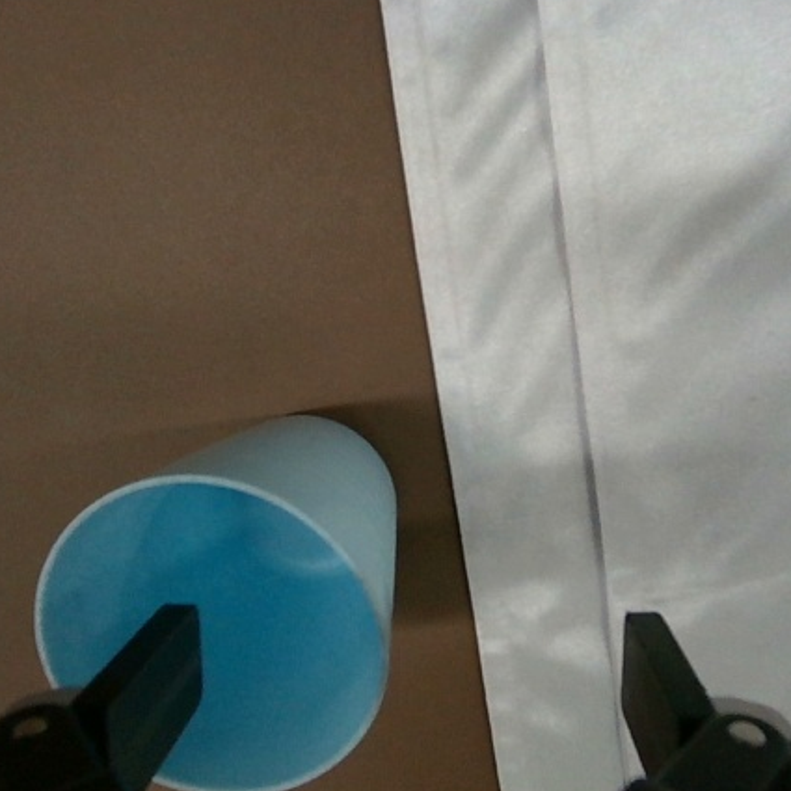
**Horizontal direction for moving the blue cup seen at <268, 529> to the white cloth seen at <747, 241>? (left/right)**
right

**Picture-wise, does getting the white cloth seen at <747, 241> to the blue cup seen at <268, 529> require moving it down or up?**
down

